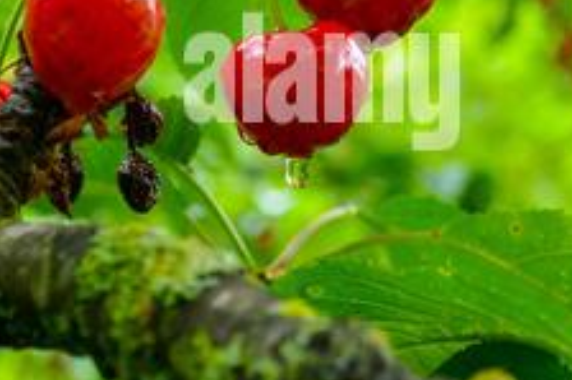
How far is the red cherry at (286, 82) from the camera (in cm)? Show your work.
Endpoints: (223, 88), (368, 88)
Real span ≈ 2.2 cm
Span in pixels = 368 - 223 = 145 px
Focal length ≈ 2820 px
Depth = focal length * real span / span in pixels = 2820 * 2.2 / 145 = 42.8 cm
